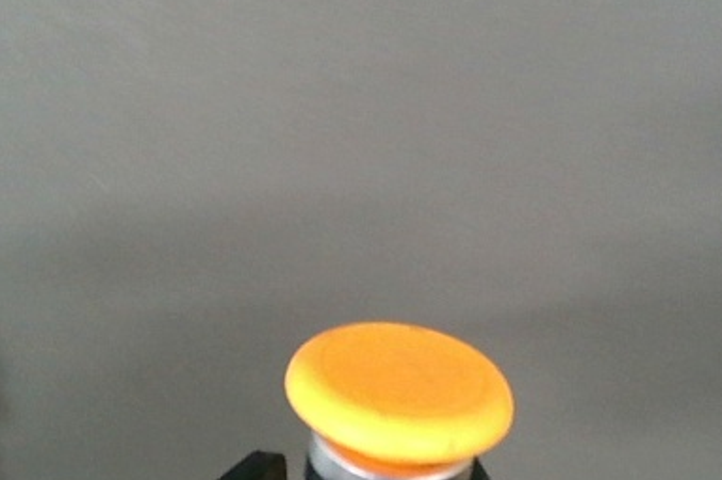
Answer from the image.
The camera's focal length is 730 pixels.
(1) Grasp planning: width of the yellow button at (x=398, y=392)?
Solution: 3.8 centimetres
